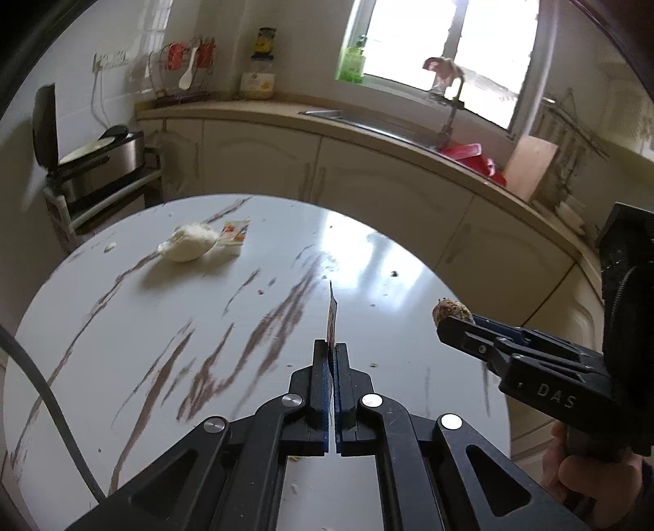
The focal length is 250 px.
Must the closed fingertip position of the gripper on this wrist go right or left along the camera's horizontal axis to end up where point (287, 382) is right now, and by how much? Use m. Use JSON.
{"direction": "left", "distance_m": 0.036}

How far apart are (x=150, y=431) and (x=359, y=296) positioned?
0.914 feet

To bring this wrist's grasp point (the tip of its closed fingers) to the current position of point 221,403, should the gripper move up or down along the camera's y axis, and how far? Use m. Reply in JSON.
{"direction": "down", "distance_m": 0.071}

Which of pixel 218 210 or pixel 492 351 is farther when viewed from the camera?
pixel 218 210

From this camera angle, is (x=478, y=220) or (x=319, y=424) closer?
(x=319, y=424)

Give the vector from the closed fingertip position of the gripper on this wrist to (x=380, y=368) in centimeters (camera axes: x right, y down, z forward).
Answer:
(5.6, 5.4, 13.3)

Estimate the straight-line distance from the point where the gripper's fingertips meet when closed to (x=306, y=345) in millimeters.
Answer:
143

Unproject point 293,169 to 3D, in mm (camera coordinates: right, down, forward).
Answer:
(-101, -347, 761)

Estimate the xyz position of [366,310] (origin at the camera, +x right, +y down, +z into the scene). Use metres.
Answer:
(0.048, 0.033, 0.319)

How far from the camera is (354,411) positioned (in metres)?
0.080

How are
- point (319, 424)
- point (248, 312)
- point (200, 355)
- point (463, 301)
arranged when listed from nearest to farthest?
1. point (319, 424)
2. point (200, 355)
3. point (248, 312)
4. point (463, 301)

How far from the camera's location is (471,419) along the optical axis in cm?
23.0

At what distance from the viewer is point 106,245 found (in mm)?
305

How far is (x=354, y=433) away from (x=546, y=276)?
92.1 centimetres

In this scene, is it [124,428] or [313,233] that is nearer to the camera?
[124,428]

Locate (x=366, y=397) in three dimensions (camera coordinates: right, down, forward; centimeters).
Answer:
(1.3, 3.8, 8.2)

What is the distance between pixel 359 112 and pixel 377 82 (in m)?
0.201

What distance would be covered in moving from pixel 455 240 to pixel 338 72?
97.3cm

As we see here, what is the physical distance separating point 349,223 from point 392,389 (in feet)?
0.992

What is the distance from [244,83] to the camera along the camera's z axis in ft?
3.241

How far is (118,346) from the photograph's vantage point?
209 millimetres

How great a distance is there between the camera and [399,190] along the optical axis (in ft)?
2.288

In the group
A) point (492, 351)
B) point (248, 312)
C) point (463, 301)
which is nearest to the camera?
point (492, 351)

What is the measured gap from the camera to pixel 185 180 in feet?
3.002

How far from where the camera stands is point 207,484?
0.156 ft

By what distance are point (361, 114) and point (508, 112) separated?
2.521 feet

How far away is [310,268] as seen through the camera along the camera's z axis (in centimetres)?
35.5
